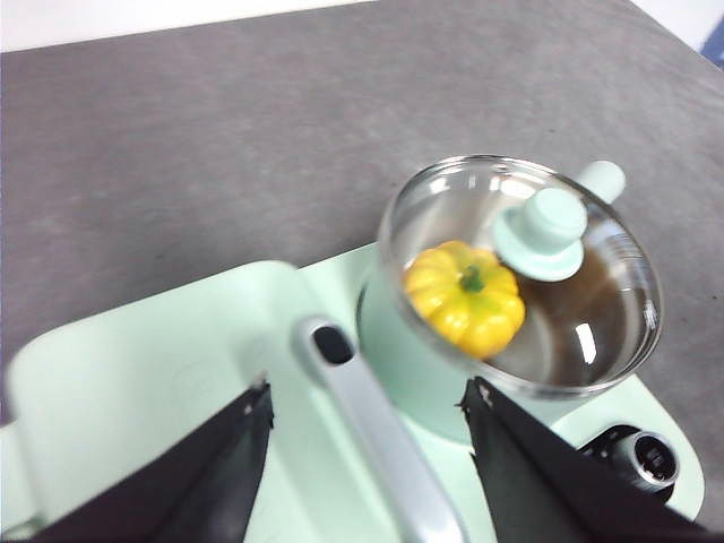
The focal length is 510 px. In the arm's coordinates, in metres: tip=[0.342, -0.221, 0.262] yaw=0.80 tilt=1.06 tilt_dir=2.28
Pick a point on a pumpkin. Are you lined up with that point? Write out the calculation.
Pumpkin: at (465, 296)
Where the gripper would land if it went straight down: (323, 525)
Offset right in the image ≈ 0.078 m
Offset up in the image ≈ 0.127 m
Image right, in the arm's axes = (cos(yaw), sin(yaw)) = (cos(0.80), sin(0.80)) = (0.697, 0.717)
Image up, in the arm's axes = (-sin(yaw), cos(yaw)) = (-0.717, 0.697)
Move = offset right * image right + offset up * image up = 0.078 * (0.697, 0.717) + 0.127 * (-0.717, 0.697) = (-0.037, 0.144) m
New position = tip + move = (0.342, -0.221) + (-0.037, 0.144) = (0.305, -0.077) m
Distance to move = sqrt((-0.037)^2 + 0.144^2) = 0.149 m
Lined up (within 0.02 m)? 0.149 >= 0.02, so no
